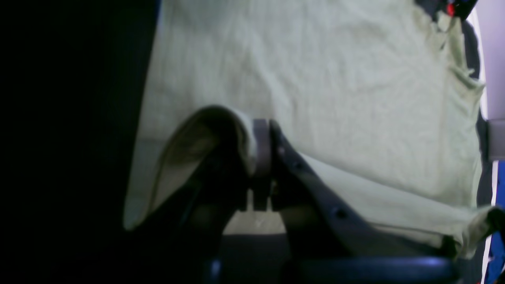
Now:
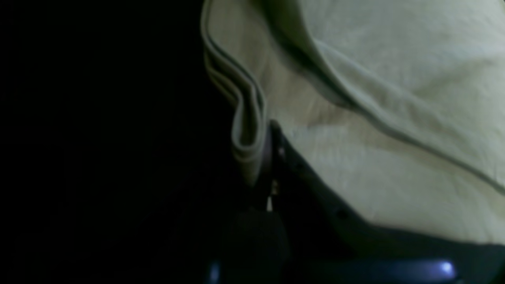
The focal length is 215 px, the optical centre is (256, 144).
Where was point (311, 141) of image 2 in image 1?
out of view
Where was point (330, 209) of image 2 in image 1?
on the gripper
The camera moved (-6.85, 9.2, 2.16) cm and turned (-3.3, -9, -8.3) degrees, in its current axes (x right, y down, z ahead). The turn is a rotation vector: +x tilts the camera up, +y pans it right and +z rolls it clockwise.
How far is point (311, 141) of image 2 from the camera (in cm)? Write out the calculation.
In image 1: out of view, so can't triangulate
Depth ≈ 14.1 cm
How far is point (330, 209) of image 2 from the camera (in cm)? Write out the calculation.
In image 1: it moves with the camera, so can't triangulate
Depth ≈ 6.3 cm
